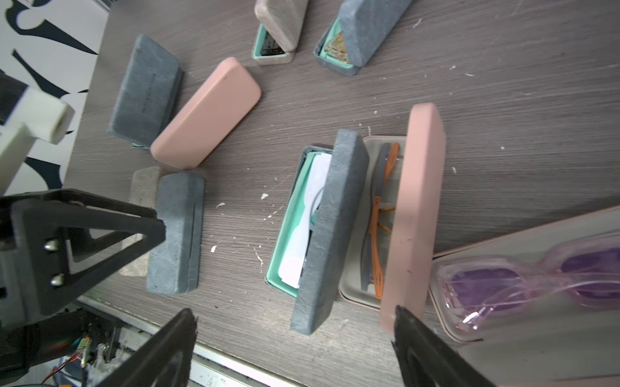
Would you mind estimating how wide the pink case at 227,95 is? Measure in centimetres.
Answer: 6.4 centimetres
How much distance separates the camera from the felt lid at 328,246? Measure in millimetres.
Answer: 166 millimetres
